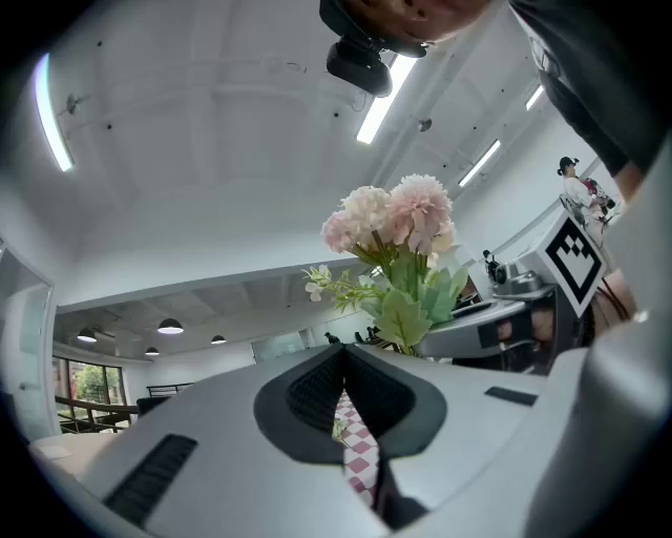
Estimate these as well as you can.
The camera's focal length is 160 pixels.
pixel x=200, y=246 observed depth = 142 cm
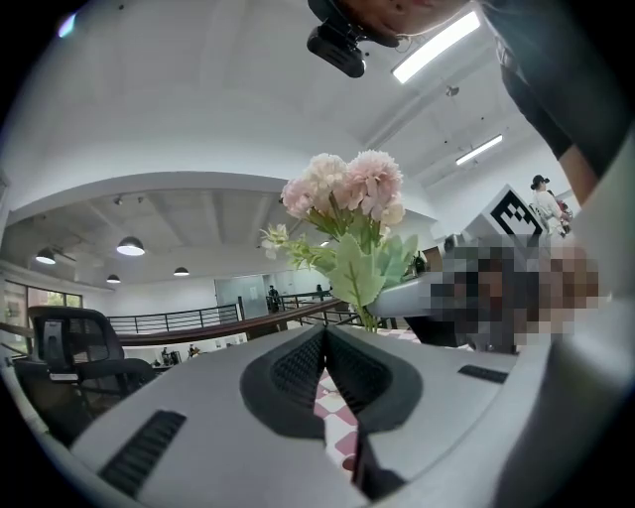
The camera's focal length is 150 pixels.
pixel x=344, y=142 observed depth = 200 cm
